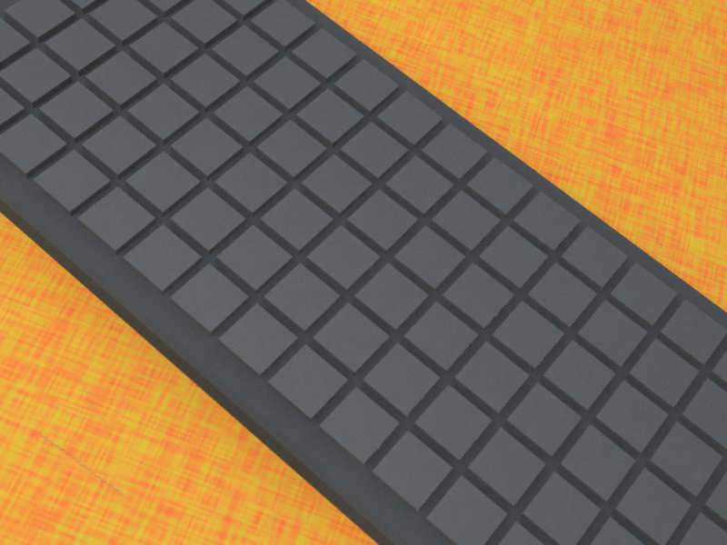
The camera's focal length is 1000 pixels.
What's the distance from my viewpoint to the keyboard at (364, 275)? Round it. About 0.30 metres from the camera.
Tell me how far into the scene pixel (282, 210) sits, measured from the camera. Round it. It's 0.31 metres away.
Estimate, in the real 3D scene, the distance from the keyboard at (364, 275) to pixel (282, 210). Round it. Estimated: 0.03 metres.
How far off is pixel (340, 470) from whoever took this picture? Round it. Roughly 0.27 metres.
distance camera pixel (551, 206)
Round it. Roughly 0.32 metres.
